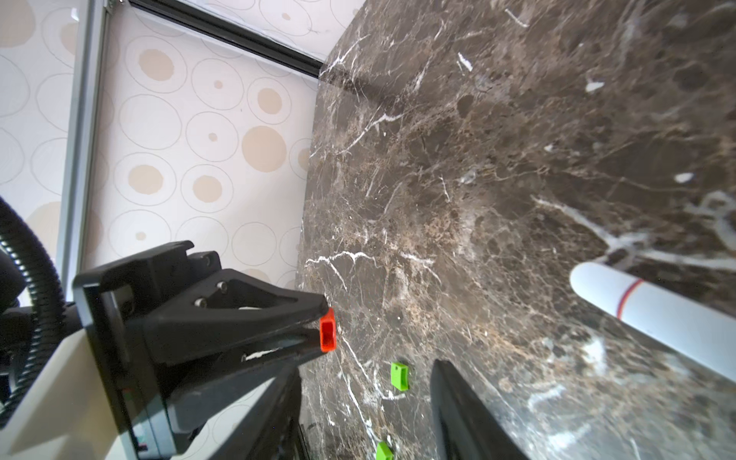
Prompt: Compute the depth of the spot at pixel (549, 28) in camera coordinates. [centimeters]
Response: About 15.1 cm.

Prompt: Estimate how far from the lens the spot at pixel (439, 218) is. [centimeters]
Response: Somewhere near 21.5 cm.

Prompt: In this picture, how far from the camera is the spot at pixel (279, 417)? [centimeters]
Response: I'd say 7.4 cm.

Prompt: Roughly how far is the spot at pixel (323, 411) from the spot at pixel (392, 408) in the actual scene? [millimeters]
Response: Looks like 206 mm.

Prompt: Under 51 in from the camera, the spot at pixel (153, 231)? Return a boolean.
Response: True

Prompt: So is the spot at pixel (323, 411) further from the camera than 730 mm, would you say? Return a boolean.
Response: False

